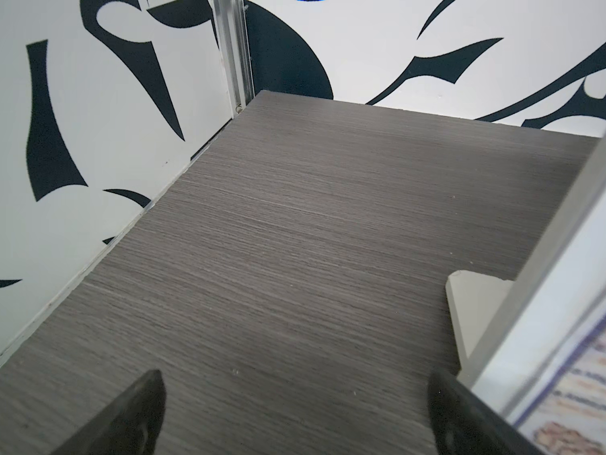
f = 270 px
Prompt: how much do we shift the wrist sideways to center the fingers on the white DIM SUM INN menu at (592, 413)
Response: Right: 10.9cm.

